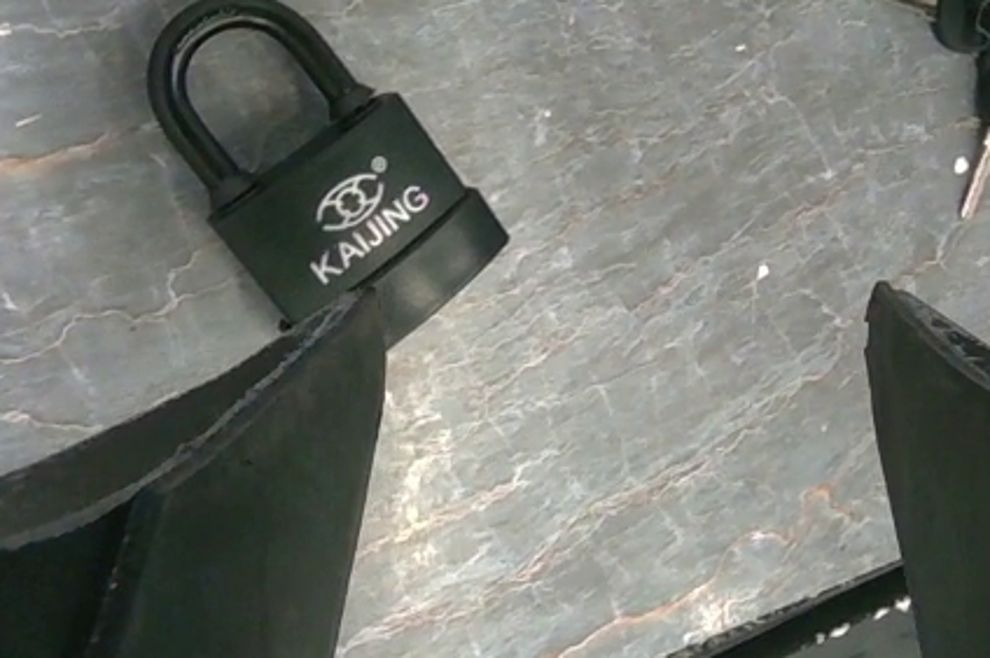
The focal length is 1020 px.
**Question:** On a round trip from its current spot to the black lock and back, does the gripper's return leg head left in the camera view?
(A) yes (B) no
**Answer:** (B)

**Question:** Which of left or right would make the claim 'the black lock isn't on the gripper's ___' the truth, judging by the camera view?
(A) right (B) left
**Answer:** (A)

